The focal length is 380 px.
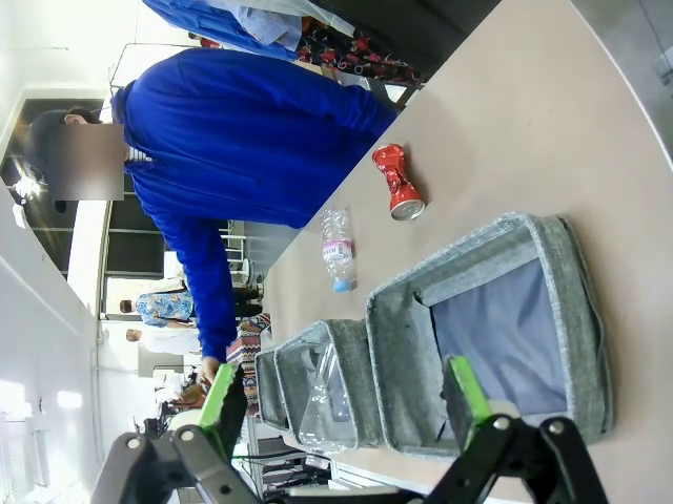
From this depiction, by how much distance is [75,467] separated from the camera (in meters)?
3.097

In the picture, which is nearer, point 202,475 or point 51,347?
point 202,475

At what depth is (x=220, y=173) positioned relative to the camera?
0.823m

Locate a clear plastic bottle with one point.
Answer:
(326,395)

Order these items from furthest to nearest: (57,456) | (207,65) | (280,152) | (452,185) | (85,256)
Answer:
(85,256)
(57,456)
(280,152)
(207,65)
(452,185)

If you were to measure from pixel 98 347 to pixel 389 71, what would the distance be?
5.659 metres

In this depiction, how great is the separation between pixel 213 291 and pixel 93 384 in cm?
508.9

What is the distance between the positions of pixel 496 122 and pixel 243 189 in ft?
2.021

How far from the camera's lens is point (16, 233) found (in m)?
2.425

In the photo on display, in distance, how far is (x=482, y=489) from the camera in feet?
0.238

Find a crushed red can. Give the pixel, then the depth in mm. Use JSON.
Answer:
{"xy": [398, 180], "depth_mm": 544}

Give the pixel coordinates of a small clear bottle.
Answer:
(338,247)

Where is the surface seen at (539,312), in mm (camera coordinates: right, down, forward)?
(210, 55, 351)

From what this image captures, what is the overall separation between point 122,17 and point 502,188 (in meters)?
4.769

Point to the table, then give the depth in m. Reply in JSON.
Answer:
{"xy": [526, 106], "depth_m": 0.371}

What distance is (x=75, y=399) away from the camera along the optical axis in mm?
3678

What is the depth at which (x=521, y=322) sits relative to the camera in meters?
0.373

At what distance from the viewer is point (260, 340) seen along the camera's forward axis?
2395 mm

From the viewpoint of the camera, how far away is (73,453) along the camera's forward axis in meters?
3.156

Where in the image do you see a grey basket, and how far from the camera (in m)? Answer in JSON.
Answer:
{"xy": [589, 314], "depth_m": 0.274}

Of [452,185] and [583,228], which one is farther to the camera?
[452,185]

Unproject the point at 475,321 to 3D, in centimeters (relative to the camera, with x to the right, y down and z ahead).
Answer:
(16.9, 7.6, 43.6)
